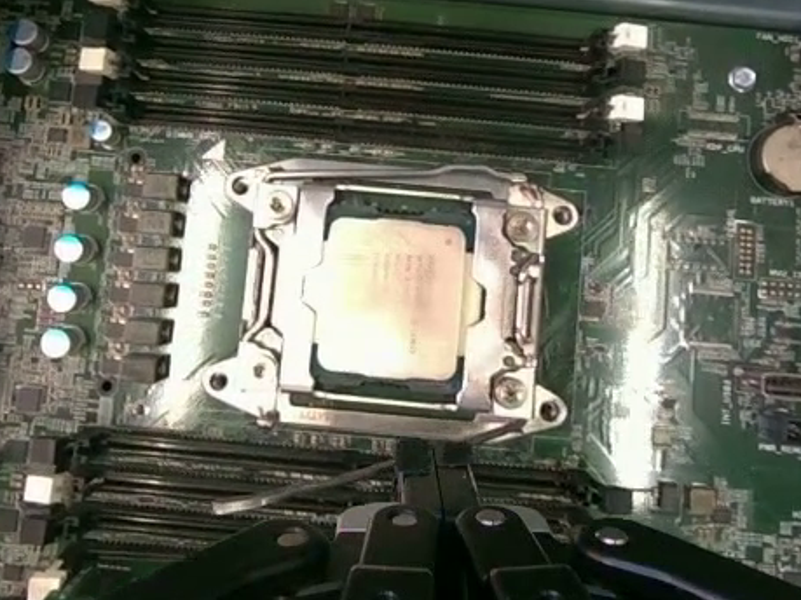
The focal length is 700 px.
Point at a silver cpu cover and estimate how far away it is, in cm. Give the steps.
Pixel: (390, 321)
Edge pixels: (246, 291), (540, 307)
Size in the image = √((540 − 246)² + (307 − 291)²) = 294 px
Physical size ≈ 8.3 cm
Depth = focal length × physical size / size in the image = 700 × 8.3 / 294 = 19.8 cm
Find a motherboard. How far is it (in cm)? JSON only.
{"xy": [185, 243], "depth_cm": 20.0}
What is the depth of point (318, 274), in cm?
19.3
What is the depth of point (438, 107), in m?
0.203
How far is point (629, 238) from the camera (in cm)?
20.2
